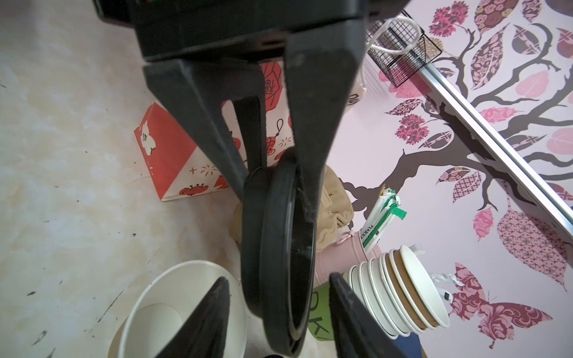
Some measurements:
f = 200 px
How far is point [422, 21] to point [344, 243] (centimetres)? 65.6 cm.
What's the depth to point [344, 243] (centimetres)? 39.3 cm.
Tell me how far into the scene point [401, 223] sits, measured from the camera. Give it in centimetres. 62.7 cm.
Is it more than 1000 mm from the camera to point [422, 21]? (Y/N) N.
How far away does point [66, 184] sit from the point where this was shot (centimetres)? 20.5 cm.
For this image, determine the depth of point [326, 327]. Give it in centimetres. 29.4 cm.
